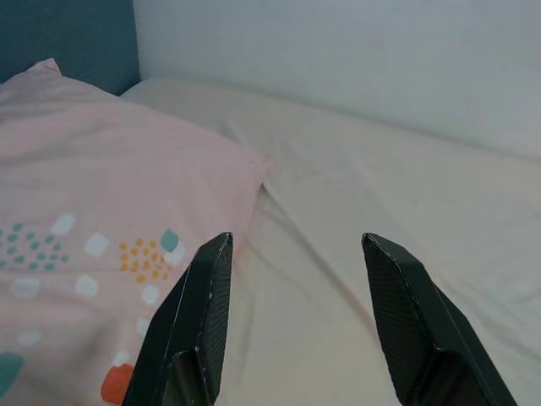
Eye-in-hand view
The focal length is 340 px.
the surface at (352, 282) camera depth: 0.47 m
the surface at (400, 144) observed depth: 0.80 m
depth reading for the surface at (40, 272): 0.27 m
